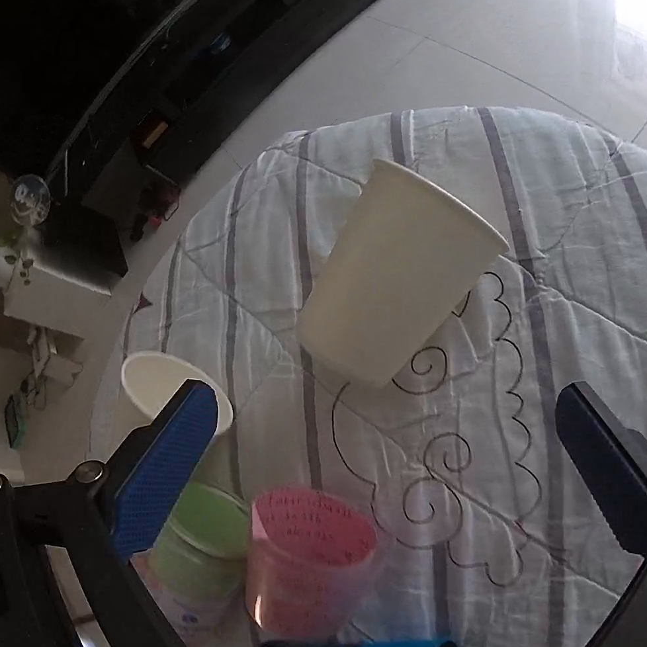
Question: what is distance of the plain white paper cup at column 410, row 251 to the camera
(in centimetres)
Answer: About 16.3 centimetres.

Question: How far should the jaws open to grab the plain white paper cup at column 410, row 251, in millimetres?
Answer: About 59 millimetres.

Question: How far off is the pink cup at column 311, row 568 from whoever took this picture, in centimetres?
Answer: About 13.4 centimetres.

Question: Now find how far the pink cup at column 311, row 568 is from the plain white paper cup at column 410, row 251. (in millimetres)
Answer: About 140 millimetres.

